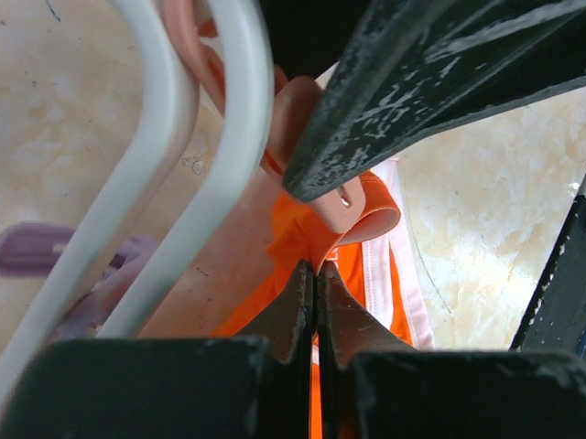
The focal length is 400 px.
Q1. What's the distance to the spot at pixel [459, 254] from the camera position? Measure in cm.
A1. 28 centimetres or so.

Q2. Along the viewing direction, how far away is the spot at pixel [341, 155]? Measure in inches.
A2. About 3 inches from the camera.

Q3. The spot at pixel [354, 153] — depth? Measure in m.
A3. It's about 0.07 metres away.

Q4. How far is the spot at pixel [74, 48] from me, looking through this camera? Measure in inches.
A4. Looks like 8 inches.

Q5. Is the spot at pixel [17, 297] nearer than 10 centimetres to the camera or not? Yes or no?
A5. No

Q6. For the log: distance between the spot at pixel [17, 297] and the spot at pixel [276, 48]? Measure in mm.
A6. Roughly 189 millimetres.

